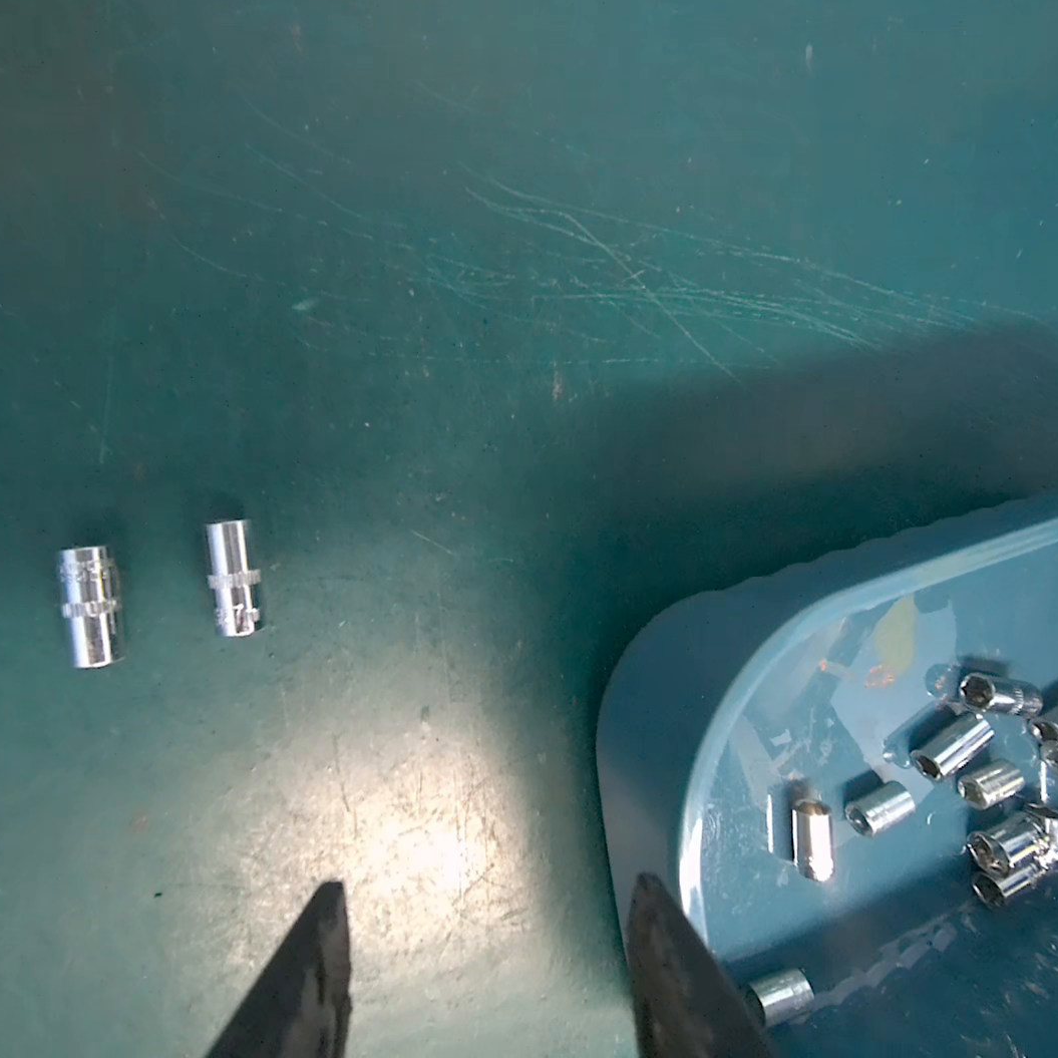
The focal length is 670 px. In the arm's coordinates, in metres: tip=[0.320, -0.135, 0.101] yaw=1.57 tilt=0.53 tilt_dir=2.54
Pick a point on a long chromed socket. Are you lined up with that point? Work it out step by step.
Long chromed socket: pixel (231, 571)
Where the gripper would land: (391, 673)
Offset right in the image ≈ -0.039 m
Offset up in the image ≈ 0.029 m
Image right, in the arm's axes = (cos(yaw), sin(yaw)) = (cos(1.57), sin(1.57)) = (0.001, 1.000)
Image up, in the arm's axes = (-sin(yaw), cos(yaw)) = (-1.000, 0.001)
Move = offset right × image right + offset up × image up = -0.039 × (0.001, 1.000) + 0.029 × (-1.000, 0.001) = (-0.029, -0.039) m
Goal = tip + move = (0.320, -0.135) + (-0.029, -0.039) = (0.291, -0.174) m
Distance to move = √((-0.029)² + (-0.039)²) = 0.049 m
Lined up (within 0.02 m)? 0.049 ≥ 0.02, so no
